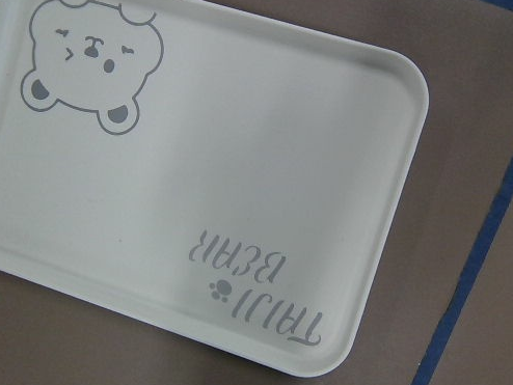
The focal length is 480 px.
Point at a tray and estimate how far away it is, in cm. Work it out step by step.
Pixel: (183, 163)
Edges: (136, 317), (224, 7)
Apparent size = √((224 − 136)² + (317 − 7)²) = 322 px
Real size ≈ 22.3 cm
Distance = focal length × real size ÷ apparent size = 480 × 22.3 ÷ 322 = 33.2 cm
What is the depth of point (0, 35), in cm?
34.4
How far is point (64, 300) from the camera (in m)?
0.35
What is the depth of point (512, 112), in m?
0.31
